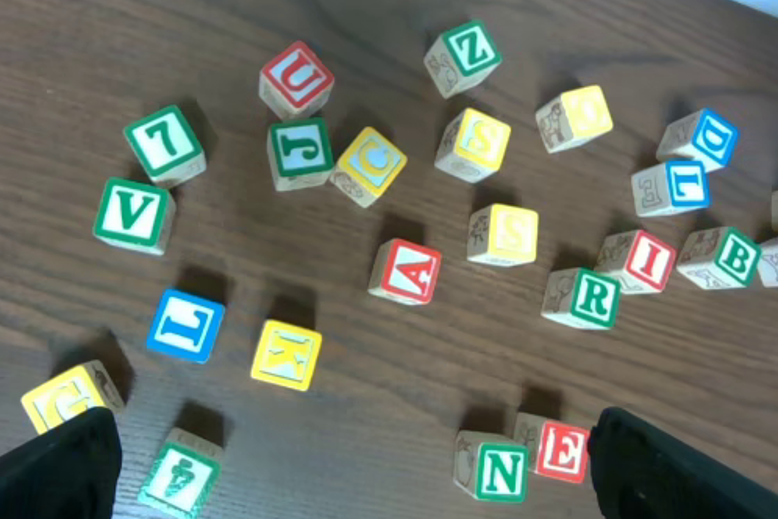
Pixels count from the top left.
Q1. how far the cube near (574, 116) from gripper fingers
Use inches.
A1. 11.1 in

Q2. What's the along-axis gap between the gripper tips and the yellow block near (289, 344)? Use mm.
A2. 141 mm

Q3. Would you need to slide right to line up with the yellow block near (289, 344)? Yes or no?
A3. no

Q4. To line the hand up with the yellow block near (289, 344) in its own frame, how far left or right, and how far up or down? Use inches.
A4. left by 1.2 in; down by 3.2 in

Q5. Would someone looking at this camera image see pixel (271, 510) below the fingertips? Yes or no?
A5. yes

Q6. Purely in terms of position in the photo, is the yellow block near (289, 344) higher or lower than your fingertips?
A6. higher

